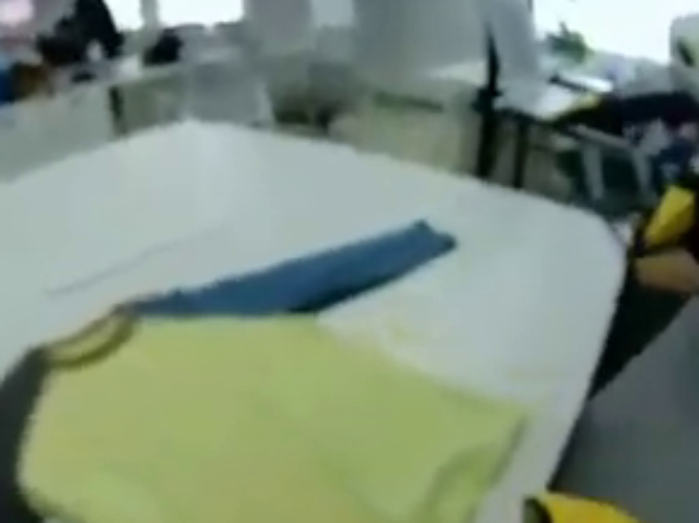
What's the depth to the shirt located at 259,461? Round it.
Somewhere near 0.37 metres.
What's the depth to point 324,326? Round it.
Somewhere near 0.54 metres.
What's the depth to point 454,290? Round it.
Somewhere near 0.62 metres.
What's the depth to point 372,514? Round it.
Somewhere near 0.34 metres.
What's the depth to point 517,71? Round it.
Somewhere near 0.99 metres.
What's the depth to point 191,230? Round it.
Somewhere near 0.74 metres.
